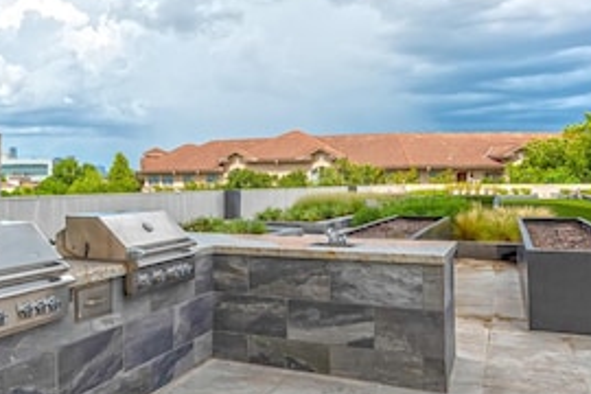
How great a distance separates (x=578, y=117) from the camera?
50.2 meters

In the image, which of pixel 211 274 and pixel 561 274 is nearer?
pixel 211 274

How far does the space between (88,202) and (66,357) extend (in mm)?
8871

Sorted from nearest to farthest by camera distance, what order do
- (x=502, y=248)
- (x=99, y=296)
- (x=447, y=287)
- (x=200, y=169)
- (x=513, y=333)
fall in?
(x=99, y=296) < (x=447, y=287) < (x=513, y=333) < (x=502, y=248) < (x=200, y=169)

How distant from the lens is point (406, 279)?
391cm

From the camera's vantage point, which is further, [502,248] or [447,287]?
[502,248]

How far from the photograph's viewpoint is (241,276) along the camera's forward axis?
419 centimetres

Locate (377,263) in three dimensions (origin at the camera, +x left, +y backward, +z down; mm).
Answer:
(-451, -3925, 396)

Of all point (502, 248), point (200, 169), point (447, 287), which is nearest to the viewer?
point (447, 287)

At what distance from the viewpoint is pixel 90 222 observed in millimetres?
3214

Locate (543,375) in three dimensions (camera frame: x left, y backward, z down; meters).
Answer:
(-1.55, -4.53, 1.15)

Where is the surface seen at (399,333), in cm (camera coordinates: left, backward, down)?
(-57, -395, 82)

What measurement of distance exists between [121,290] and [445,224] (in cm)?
846

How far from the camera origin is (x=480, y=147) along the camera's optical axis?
184 ft

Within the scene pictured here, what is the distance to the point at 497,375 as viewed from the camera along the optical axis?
4.46m

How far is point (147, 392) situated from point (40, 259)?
1333mm

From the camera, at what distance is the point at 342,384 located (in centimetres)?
397

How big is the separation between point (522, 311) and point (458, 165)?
1845 inches

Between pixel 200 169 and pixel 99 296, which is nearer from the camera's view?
pixel 99 296

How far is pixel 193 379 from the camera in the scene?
3.85 m

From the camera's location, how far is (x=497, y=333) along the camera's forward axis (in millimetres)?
5713

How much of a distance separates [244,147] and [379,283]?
4835 cm

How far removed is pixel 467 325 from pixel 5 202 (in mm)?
6967
